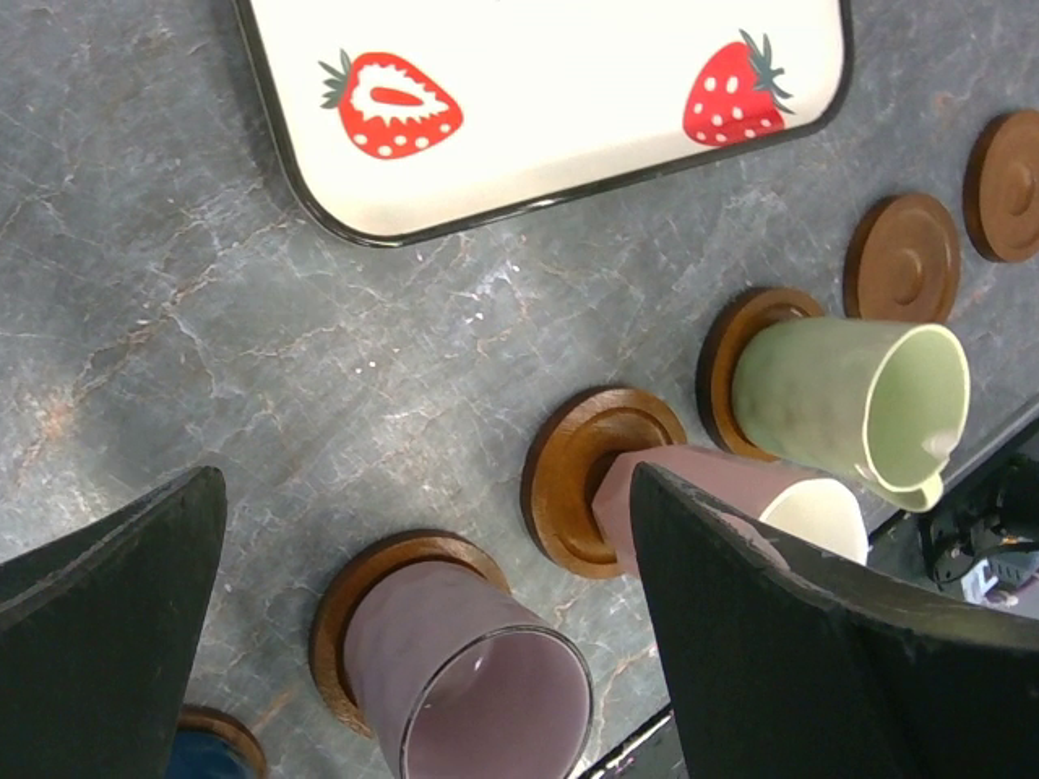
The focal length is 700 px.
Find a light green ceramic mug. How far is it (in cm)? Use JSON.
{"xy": [849, 385], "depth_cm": 34.6}
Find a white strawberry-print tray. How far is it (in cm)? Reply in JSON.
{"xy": [466, 112], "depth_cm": 33.1}
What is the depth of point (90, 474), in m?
0.289
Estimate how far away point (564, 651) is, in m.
0.289
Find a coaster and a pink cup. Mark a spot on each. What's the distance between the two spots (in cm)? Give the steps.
Coaster: at (616, 421), depth: about 38.6 cm
Pink cup: at (491, 721), depth: about 33.3 cm
Offset across the image: about 15.9 cm
Depth offset = 38.6 - 33.3 = 5.3 cm
Distance = sqrt(offset across the image^2 + depth offset^2) = sqrt(15.9^2 + 5.3^2) = 16.8 cm
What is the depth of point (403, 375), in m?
0.341
